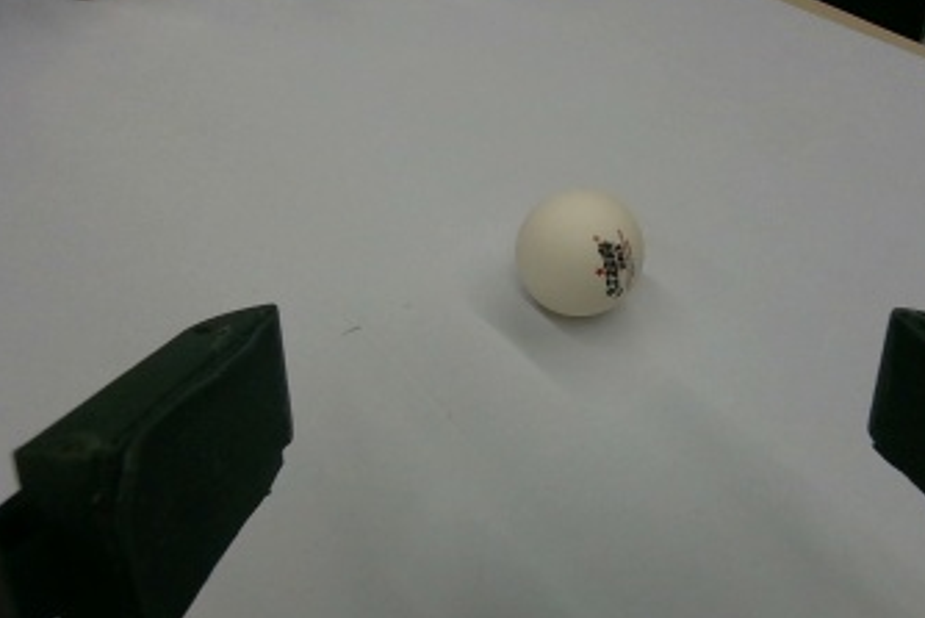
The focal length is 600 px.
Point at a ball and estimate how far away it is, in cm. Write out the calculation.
Pixel: (580, 253)
Edges: (580, 189), (580, 317)
Span in the image = 317 - 189 = 128 px
Physical span ~ 3.8 cm
Depth = focal length * physical span / span in the image = 600 * 3.8 / 128 = 17.8 cm
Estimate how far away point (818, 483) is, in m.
0.164
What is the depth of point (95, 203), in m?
0.205
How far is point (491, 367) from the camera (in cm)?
17.8
